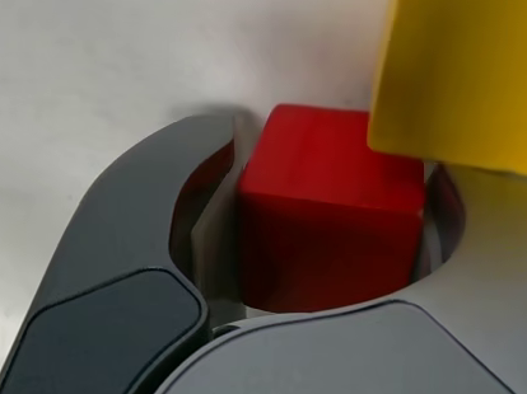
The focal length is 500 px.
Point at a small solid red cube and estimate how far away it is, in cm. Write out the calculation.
Pixel: (330, 207)
Edges: (239, 209), (421, 209)
Size in pixels = 421 - 239 = 182 px
Real size ≈ 3.6 cm
Distance = focal length * real size / size in pixels = 500 * 3.6 / 182 = 9.9 cm
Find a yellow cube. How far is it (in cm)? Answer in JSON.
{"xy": [512, 40], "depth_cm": 8.1}
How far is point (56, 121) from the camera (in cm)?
15.9
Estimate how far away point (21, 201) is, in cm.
18.6
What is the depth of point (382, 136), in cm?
9.6
